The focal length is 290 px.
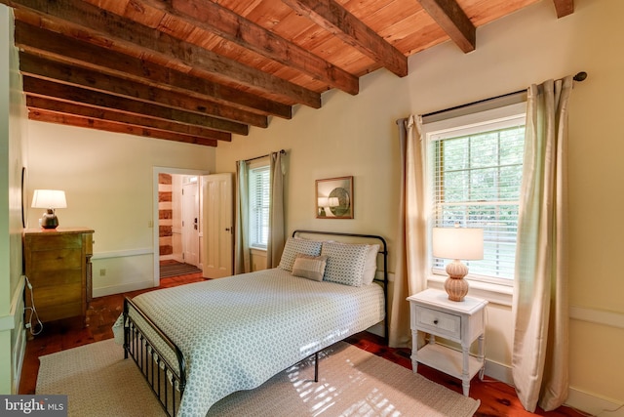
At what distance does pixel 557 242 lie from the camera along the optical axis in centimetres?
195

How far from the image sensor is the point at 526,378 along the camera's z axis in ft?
6.66

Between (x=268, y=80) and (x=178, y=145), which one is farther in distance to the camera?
(x=178, y=145)

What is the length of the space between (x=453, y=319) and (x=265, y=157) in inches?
131

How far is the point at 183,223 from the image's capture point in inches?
288

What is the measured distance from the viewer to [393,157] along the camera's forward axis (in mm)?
2975

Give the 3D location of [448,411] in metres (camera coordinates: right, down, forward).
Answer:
(0.91, 1.36, 1.97)

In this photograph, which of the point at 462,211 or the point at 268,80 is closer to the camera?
the point at 462,211

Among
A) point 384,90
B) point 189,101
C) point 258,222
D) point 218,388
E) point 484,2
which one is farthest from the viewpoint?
point 258,222

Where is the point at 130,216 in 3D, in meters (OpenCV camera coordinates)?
(-3.04, 0.13, 4.91)

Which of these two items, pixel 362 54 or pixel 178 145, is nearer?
pixel 362 54

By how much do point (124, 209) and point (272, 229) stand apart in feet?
8.68

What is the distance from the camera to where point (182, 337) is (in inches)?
70.7

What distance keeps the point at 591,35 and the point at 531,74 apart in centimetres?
35

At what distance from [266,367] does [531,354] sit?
1.80 meters

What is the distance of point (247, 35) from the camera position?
224cm

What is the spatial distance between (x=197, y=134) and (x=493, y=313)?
15.6 feet

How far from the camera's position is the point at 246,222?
15.8ft

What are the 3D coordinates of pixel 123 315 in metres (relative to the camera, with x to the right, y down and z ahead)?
(-1.68, 0.96, 2.62)

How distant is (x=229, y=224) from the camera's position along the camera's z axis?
521 cm

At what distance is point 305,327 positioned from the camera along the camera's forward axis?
7.12 feet

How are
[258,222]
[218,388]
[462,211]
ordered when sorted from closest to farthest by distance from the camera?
[218,388]
[462,211]
[258,222]

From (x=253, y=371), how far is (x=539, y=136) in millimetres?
2489
